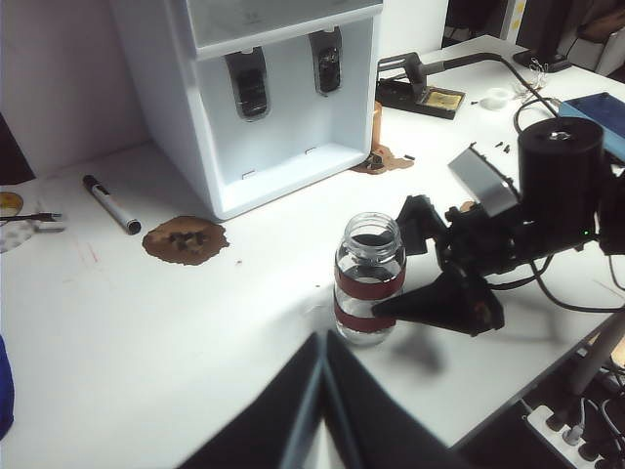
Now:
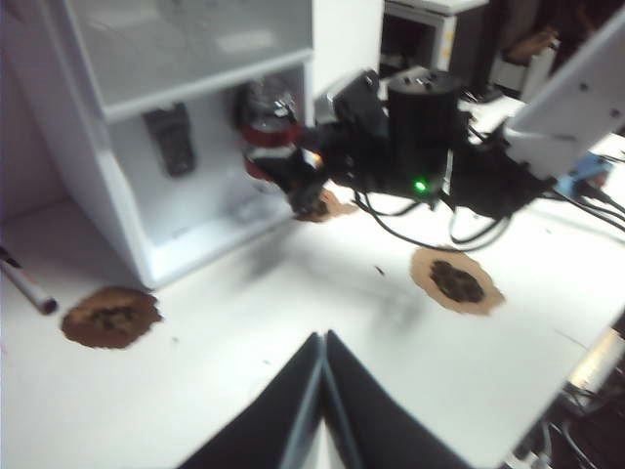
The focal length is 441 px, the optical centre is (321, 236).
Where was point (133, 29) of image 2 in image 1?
out of view
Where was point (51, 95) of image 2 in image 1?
[148, 36]
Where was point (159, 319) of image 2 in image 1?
[227, 245]
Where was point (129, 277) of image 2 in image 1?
[202, 208]
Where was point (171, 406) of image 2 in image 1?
[235, 315]
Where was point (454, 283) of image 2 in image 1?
hidden
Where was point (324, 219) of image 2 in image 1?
[379, 171]
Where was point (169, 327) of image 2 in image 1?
[235, 252]
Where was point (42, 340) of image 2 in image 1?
[128, 254]
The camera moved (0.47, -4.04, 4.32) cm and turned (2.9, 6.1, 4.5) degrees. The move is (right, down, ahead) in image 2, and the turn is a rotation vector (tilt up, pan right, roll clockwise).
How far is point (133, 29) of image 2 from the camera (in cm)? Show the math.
Same point in image 1: out of view, so can't triangulate
Estimated depth: about 34.0 cm
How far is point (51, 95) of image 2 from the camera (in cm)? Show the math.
Same point in image 1: (148, 36)
Lens distortion: small
Without the rotation = (148, 36) rotated by (-2.9, -6.1, -4.5) degrees = (81, 69)
Parallax in x = 81 - 51 = 30 px
Pixels from centre = 81 - 321 = -240 px
Depth = (focal length * move right - pixels from centre * move ahead) / parallax = (441 * 0.47 - (-240) * 4.32) / 30 = (207.27 - (-1036.8)) / 30 = 1244.07 / 30 = 41.5 cm
